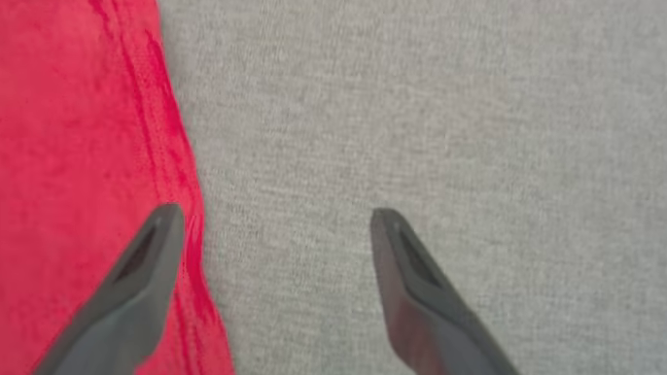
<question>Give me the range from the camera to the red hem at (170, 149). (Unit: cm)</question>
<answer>18 centimeters</answer>
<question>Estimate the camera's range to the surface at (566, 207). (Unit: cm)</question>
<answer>20 centimeters</answer>
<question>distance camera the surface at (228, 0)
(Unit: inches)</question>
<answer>8 inches</answer>
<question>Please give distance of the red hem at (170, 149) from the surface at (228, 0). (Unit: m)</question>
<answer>0.07 meters</answer>
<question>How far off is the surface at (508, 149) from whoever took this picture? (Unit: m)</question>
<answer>0.20 meters</answer>
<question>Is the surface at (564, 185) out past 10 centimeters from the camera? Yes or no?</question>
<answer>yes</answer>
